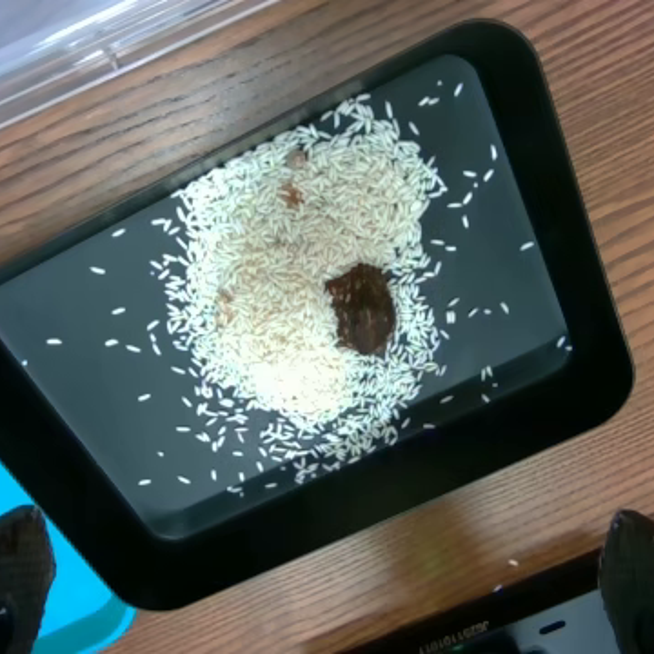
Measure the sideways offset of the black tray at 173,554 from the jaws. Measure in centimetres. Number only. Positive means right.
-8.4

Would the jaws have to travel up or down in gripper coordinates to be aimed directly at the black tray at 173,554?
down

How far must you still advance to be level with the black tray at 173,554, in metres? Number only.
0.170

